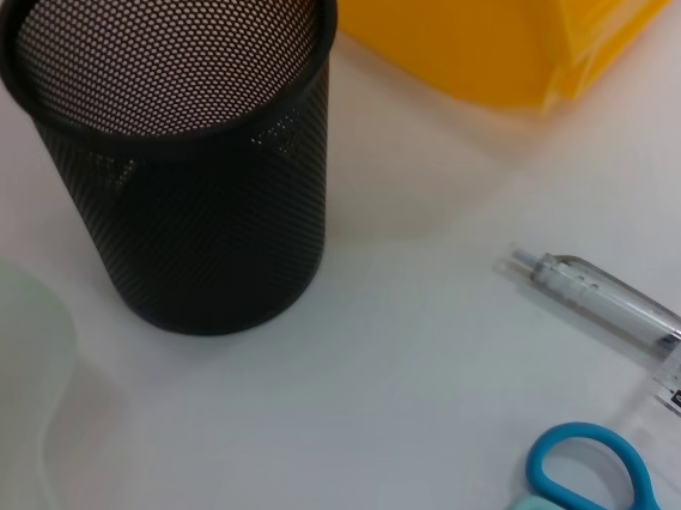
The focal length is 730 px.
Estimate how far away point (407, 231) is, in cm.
26.5
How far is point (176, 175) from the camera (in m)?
0.174
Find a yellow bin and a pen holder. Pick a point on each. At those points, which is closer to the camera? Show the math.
Yellow bin: pixel (498, 24), depth ≈ 24.2 cm
Pen holder: pixel (165, 66), depth ≈ 20.0 cm
Compare the depths: 20.0 < 24.2
Closer: pen holder
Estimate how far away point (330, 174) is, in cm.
28.0
